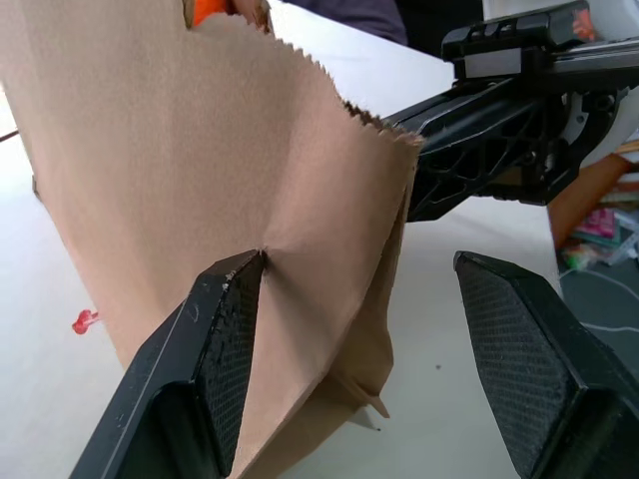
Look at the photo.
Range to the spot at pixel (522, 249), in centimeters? Approx. 30.3 centimeters
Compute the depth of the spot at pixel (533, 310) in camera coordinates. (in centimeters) Approx. 6.8 centimeters
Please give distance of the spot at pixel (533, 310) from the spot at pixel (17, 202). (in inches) Approx. 10.1 inches
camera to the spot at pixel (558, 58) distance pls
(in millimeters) Approx. 114 millimeters
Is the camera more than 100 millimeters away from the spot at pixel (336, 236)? No
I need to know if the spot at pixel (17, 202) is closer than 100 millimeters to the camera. No
